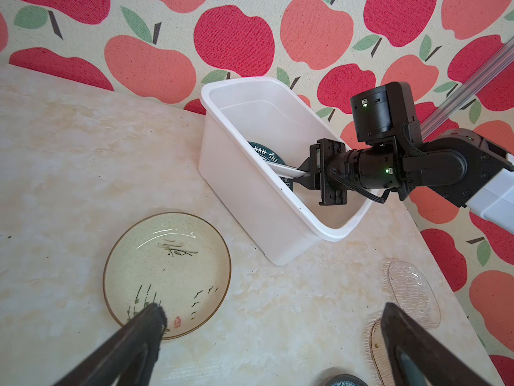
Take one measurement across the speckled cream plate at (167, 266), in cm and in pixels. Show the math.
Physical span ≈ 17.5 cm
Edges: (110, 254), (225, 293)
Span in pixels = √((225 − 110)² + (293 − 254)²) = 121 px
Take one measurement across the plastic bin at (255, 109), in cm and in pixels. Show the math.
Physical span ≈ 26.8 cm
Edges: (223, 202), (324, 121)
Span in pixels = √((324 − 223)² + (202 − 121)²) = 129 px
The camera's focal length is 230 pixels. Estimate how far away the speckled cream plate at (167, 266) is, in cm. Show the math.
Depth = focal length × physical span ÷ span in pixels = 230 × 17.5 ÷ 121 = 33.3 cm
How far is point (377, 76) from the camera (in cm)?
65.2
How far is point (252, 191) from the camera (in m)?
0.389
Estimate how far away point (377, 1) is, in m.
0.514
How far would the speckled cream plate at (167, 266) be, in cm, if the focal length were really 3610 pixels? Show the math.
Depth = focal length × physical span ÷ span in pixels = 3610 × 17.5 ÷ 121 = 522.1 cm
